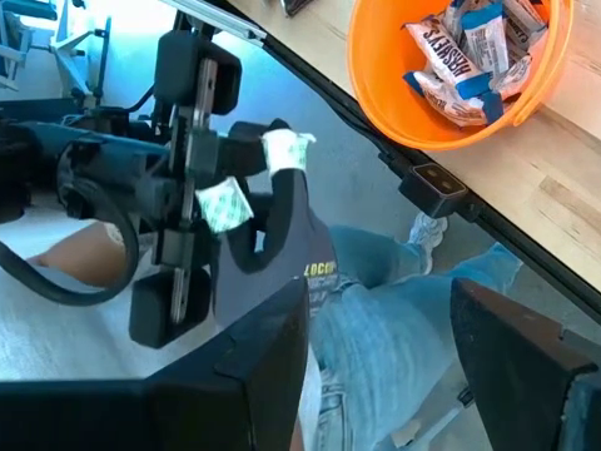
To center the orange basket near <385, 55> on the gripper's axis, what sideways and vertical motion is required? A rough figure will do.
You'd move 2 cm right and 7 cm up.
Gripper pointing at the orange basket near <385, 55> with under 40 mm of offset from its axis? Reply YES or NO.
NO
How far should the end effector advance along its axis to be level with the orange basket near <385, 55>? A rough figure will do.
Something like 26 cm.
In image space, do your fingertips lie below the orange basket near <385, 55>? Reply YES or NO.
YES.
